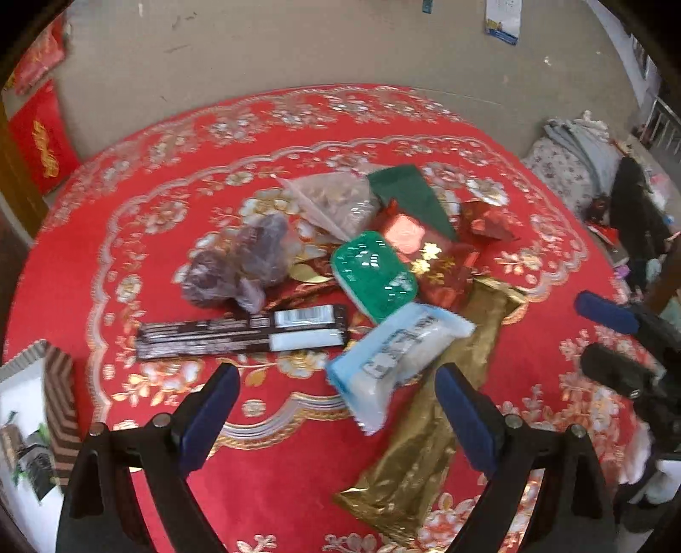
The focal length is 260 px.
Could you tell me how far apart the spot at pixel [554, 234] and the dark flat bar at [243, 332] really are?
0.357m

What's the camera's distance to the dark green pouch at [409, 196]?
0.195m

Based on this photo, what's the distance between the white-blue packet at [396, 353] and the long gold packet at [430, 404]?
0.034m

Estimate, in the real 3D scene, the distance from the green tray pack at [375, 272] to the dark green pouch at [409, 196].
0.083m

Camera-to-dark flat bar at [243, 332] range?
0.144m

Please tell me the depth of the long gold packet at [430, 404] as seen from the camera.
0.120m

